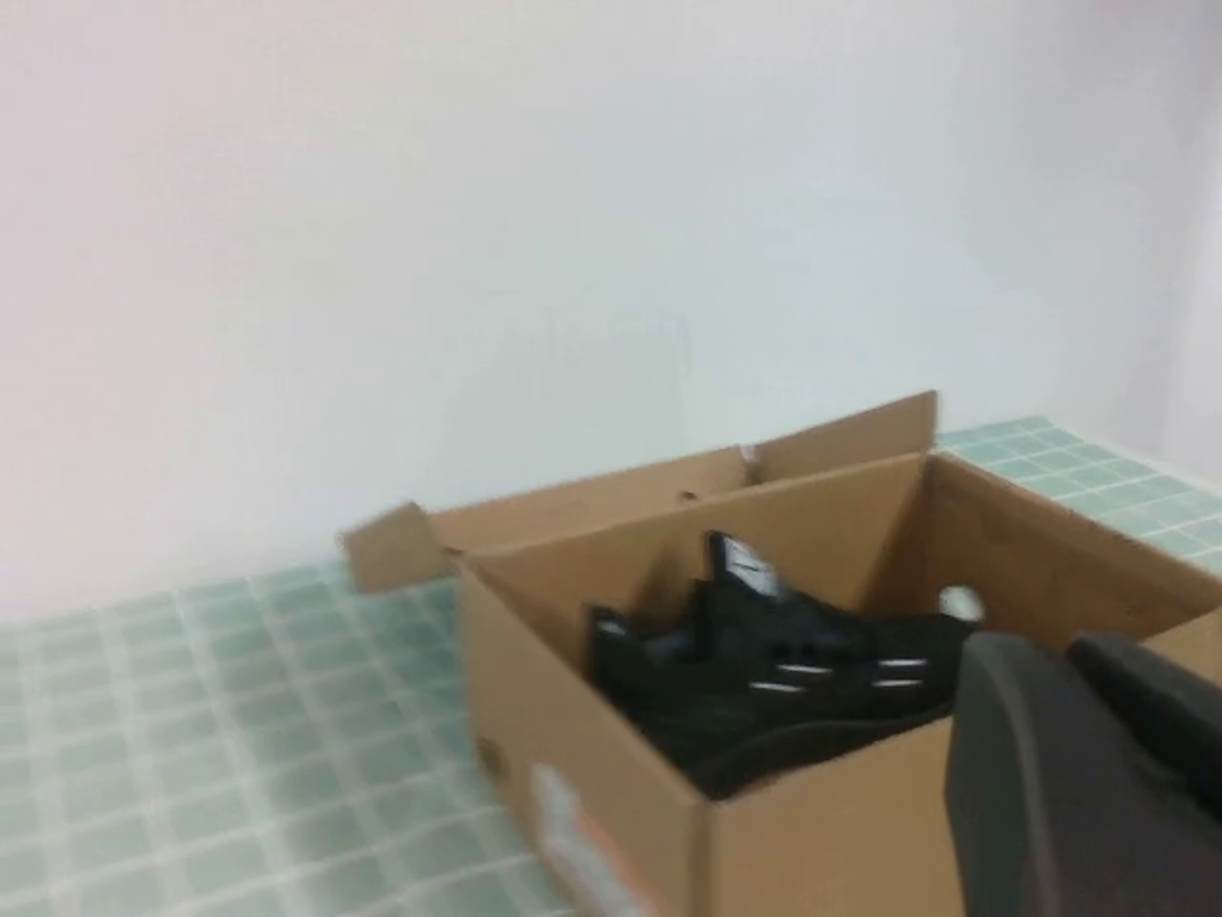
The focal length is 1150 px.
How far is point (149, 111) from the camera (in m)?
0.67
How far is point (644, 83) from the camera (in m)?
0.79
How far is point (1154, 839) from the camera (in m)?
0.07
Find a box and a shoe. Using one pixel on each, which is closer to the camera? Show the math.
Box: at (409, 545), depth ≈ 62.0 cm
Shoe: at (757, 692), depth ≈ 55.6 cm
Compare the depths: 55.6 < 62.0
Closer: shoe
